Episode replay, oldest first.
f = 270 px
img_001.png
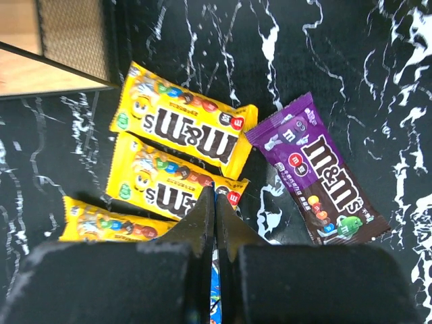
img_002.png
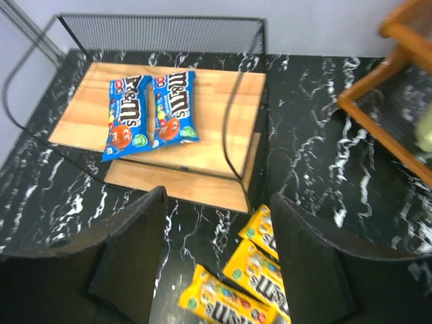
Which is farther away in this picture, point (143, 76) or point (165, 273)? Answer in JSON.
{"estimate": "point (165, 273)"}
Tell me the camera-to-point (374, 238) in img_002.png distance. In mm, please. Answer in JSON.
{"estimate_mm": 400}
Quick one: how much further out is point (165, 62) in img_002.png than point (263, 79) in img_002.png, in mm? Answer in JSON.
{"estimate_mm": 282}
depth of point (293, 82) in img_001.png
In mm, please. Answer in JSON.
{"estimate_mm": 229}
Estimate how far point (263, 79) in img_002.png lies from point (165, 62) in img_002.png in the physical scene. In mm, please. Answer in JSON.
{"estimate_mm": 364}
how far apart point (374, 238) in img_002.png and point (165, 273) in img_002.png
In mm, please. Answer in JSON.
{"estimate_mm": 335}
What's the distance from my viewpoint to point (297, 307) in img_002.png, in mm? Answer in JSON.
{"estimate_mm": 96}
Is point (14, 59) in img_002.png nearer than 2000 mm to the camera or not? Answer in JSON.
{"estimate": true}
